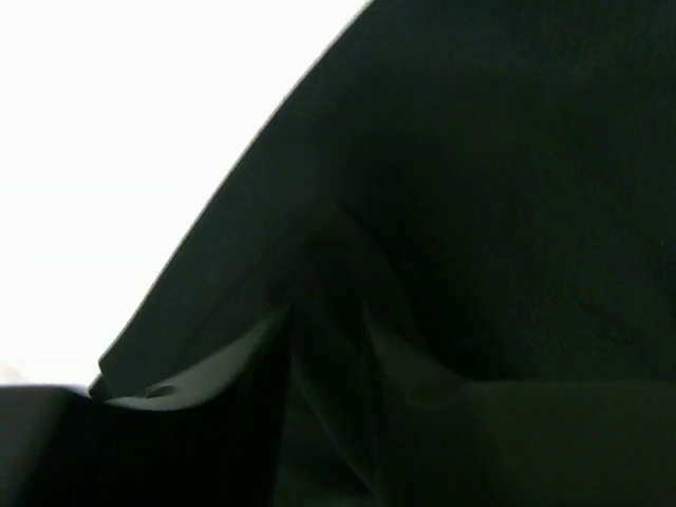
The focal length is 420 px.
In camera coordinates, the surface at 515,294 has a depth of 0.129 m.
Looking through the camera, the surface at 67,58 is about 0.222 m away.
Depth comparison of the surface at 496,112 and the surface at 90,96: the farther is the surface at 90,96.
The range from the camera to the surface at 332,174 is 0.153 m.
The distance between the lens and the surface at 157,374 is 0.241 m.
